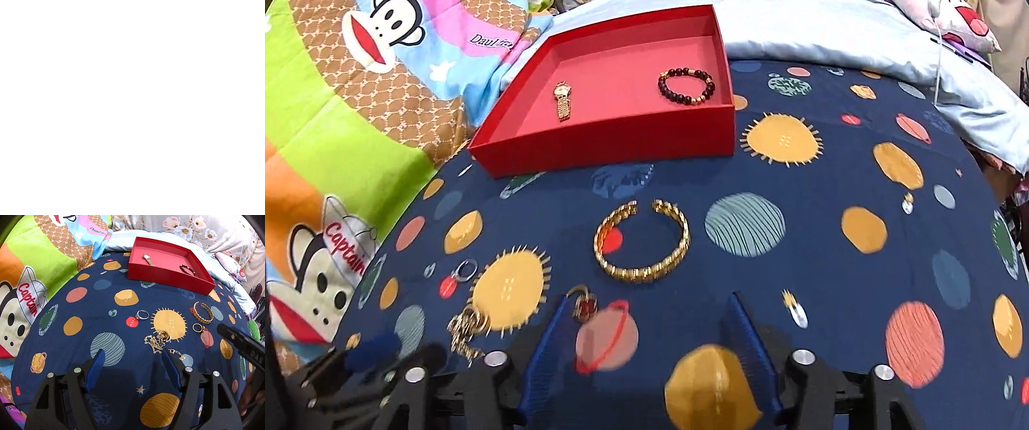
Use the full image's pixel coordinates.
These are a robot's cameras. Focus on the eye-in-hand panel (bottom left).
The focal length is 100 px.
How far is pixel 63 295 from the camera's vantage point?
0.184 meters

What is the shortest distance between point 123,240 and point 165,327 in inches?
19.14

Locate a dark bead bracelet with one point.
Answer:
[189,269]

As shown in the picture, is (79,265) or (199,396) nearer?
(199,396)

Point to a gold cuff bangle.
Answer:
(203, 312)

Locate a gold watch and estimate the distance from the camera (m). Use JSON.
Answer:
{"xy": [148, 259], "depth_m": 0.281}

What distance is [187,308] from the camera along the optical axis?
19.1 cm

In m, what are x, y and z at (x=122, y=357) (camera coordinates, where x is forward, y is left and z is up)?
(0.126, 0.013, -0.045)

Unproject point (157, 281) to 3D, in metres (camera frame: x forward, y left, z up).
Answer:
(0.225, -0.060, 0.099)

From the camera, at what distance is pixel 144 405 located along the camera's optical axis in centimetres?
9.2

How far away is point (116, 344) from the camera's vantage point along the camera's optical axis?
13.4 centimetres

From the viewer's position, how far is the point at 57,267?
0.561 ft

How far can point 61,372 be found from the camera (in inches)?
3.94

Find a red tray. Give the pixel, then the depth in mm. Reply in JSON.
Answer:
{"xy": [165, 277], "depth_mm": 210}

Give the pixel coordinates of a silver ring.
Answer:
(142,315)

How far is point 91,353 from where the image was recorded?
4.84 inches

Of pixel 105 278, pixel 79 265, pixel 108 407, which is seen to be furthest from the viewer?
pixel 79 265

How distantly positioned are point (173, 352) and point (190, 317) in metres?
0.088

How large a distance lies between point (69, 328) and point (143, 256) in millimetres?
315

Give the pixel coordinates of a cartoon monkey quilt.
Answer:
(33, 264)

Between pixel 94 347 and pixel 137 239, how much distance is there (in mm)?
410

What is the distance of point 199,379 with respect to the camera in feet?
0.184

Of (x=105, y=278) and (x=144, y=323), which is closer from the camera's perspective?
(x=144, y=323)
